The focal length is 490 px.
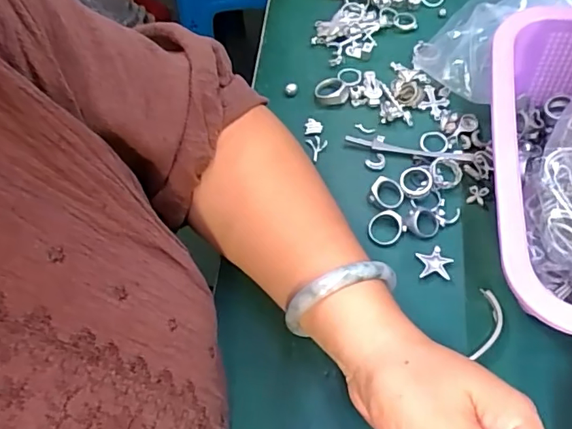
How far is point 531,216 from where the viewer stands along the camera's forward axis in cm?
29.8

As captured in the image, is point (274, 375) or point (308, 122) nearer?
point (274, 375)

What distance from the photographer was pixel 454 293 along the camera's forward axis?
0.33 m

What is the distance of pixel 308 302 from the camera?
0.863 feet

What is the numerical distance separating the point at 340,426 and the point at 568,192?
19.1cm

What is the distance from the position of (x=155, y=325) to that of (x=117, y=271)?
31 mm

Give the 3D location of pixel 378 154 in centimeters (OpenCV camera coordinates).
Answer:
(7.1, -4.7, 37.9)

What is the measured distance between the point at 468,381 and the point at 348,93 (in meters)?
0.26

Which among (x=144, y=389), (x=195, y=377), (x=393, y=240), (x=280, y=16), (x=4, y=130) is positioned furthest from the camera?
(x=280, y=16)

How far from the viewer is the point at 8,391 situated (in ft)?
0.59

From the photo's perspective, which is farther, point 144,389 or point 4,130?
point 144,389

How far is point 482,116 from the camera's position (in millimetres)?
384

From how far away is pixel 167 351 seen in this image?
23.2cm

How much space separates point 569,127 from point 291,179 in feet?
0.56

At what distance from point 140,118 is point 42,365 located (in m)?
0.12

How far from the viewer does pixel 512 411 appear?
0.21 m

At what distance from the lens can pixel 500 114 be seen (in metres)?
0.30

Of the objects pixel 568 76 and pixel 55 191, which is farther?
pixel 568 76

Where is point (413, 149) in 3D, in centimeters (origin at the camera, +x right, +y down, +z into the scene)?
(9.8, -5.0, 37.9)

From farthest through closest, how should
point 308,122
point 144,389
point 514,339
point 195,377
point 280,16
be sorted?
point 280,16 → point 308,122 → point 514,339 → point 195,377 → point 144,389

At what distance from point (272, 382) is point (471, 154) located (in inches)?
8.68

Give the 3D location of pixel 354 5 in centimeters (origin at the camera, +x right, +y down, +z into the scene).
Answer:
(6.2, -18.9, 44.6)

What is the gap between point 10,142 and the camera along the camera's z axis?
0.19 metres
